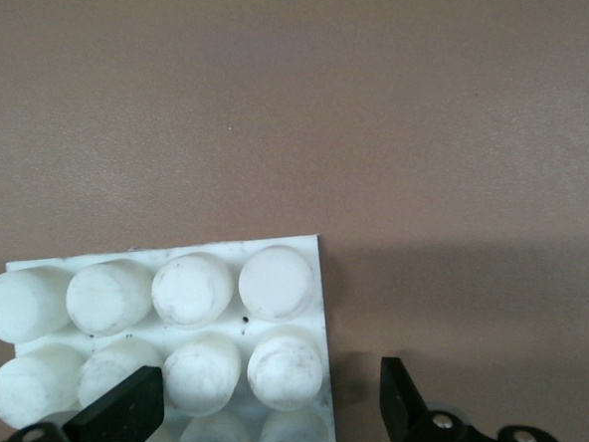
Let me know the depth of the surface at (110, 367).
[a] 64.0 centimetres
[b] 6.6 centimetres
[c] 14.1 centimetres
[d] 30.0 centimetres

[c] 14.1 centimetres

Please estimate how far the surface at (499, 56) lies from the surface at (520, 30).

1.3 centimetres.

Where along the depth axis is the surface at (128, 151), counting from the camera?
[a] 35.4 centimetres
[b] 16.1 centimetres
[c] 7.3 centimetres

[b] 16.1 centimetres

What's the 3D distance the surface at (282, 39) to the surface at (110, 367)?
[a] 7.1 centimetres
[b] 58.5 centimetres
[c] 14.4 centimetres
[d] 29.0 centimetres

[c] 14.4 centimetres

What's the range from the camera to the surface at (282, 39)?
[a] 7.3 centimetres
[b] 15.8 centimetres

[b] 15.8 centimetres

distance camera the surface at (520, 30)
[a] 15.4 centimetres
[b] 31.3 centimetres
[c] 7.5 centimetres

[a] 15.4 centimetres

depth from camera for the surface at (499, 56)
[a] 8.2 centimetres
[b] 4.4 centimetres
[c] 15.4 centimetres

[c] 15.4 centimetres

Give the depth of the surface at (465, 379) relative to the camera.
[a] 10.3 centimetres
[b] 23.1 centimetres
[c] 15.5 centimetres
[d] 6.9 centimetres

[c] 15.5 centimetres

